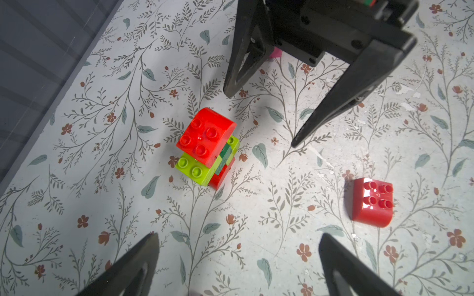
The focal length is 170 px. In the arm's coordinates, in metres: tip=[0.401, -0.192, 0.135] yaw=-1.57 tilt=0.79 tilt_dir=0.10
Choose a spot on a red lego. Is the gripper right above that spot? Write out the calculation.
Red lego: pixel (206, 135)
Where the gripper would land: (246, 222)
Offset right in the image ~ -0.027 m
Offset up in the image ~ 0.071 m
Image right, in the arm's axes = (cos(yaw), sin(yaw)) = (cos(-1.57), sin(-1.57)) = (0.001, -1.000)
Image up, in the arm's axes = (-sin(yaw), cos(yaw)) = (1.000, 0.001)
Move = offset right * image right + offset up * image up = -0.027 * (0.001, -1.000) + 0.071 * (1.000, 0.001) = (0.071, 0.027) m
New position = tip + move = (0.401, -0.192) + (0.071, 0.027) = (0.472, -0.165) m
Distance to move = sqrt(0.071**2 + 0.027**2) = 0.076 m
Lined up (within 0.02 m)? 0.076 >= 0.02, so no
